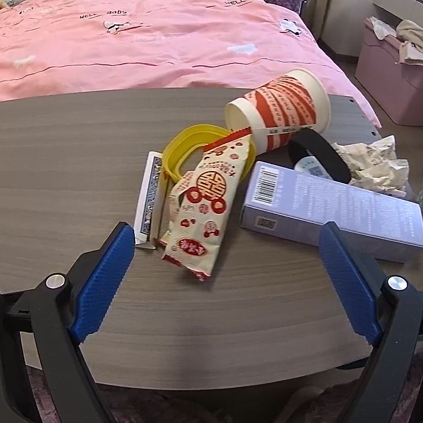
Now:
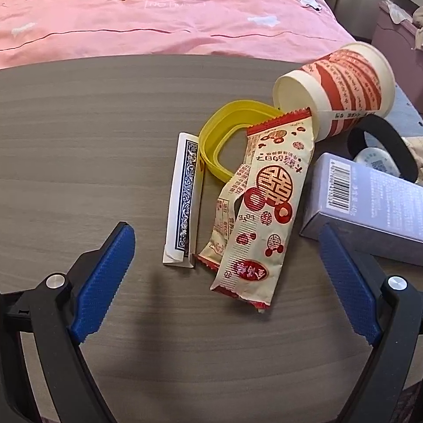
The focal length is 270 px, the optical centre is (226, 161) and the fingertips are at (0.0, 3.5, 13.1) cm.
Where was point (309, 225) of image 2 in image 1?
[244, 218]
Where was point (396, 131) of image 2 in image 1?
[326, 141]
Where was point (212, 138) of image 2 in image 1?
[175, 154]
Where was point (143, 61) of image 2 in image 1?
[128, 95]
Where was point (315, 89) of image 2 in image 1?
[250, 112]
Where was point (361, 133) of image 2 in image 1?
[297, 144]
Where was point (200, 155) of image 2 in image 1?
[164, 168]
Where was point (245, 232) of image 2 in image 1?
[187, 218]
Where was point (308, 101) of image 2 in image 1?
[246, 121]
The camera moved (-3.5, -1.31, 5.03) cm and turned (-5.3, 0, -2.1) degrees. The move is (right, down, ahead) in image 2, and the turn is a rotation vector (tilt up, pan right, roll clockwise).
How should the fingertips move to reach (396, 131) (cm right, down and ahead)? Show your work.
Match in image 1: (326, 141)
Lens distortion: too large to triangulate
Depth by eye: about 16.0 cm
Right of the camera: about 11.8 cm
Down from the camera: about -2.1 cm
From the fingertips = (right, down, depth) - fingertips = (11.8, -2.1, 16.0) - (0.0, 3.5, 13.1) = (11.8, -5.6, 2.9) cm
If I closed now, would that point be between the fingertips? no
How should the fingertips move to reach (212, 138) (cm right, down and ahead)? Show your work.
Match in image 1: (175, 154)
Lens distortion: small
With the camera's turn undone = (175, 154) rotated by (5.3, 0, 2.1) degrees = (175, 127)
Parallax in x = 175 - 212 = -37 px
Pixels from centre = 175 - 226 = -51 px
Depth = (focal length * move right - pixels from centre * move ahead) / parallax = (270 * (-3.5) - (-51) * 5.03) / (-37) = (-945 - (-256.53)) / (-37) = -688.47 / (-37) = 18.6 cm
Right of the camera = (x - centre x) * depth / focal length = (212 - 226) * 18.6 / 270 = -1.0 cm
Down from the camera = (y - centre y) * depth / focal length = (138 - 161) * 18.6 / 270 = -1.6 cm
From the fingertips = (right, down, depth) - fingertips = (-1.0, -1.6, 18.6) - (0.0, 3.5, 13.1) = (-1.0, -5.1, 5.5) cm
If I closed now, would that point be between the fingertips? no
